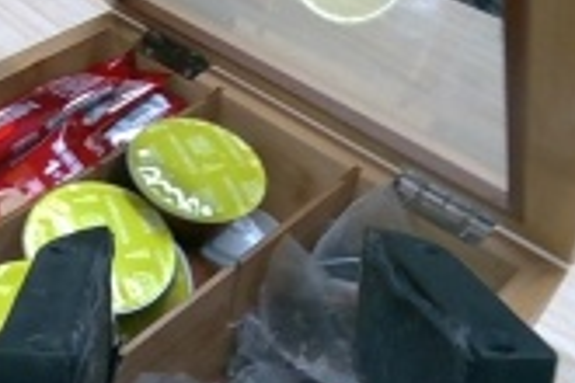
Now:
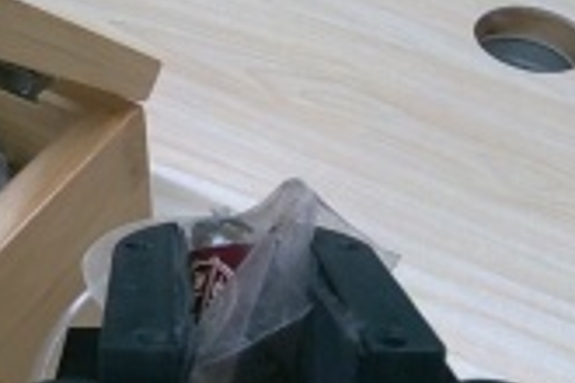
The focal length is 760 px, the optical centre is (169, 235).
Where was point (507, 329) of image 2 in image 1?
out of view
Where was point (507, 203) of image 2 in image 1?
out of view
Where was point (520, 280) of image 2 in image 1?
out of view
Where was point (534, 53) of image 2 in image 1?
out of view
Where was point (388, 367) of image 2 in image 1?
on the gripper
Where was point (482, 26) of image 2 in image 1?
out of view
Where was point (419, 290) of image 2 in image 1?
out of view
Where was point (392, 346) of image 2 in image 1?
on the gripper
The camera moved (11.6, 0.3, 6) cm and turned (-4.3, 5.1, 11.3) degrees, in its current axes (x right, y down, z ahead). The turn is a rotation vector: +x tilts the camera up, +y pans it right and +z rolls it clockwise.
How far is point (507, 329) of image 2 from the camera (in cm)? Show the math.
Same point in image 1: out of view, so can't triangulate
Estimated depth ≈ 24.4 cm
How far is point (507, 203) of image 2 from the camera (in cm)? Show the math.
Same point in image 1: out of view, so can't triangulate
Estimated depth ≈ 27.8 cm
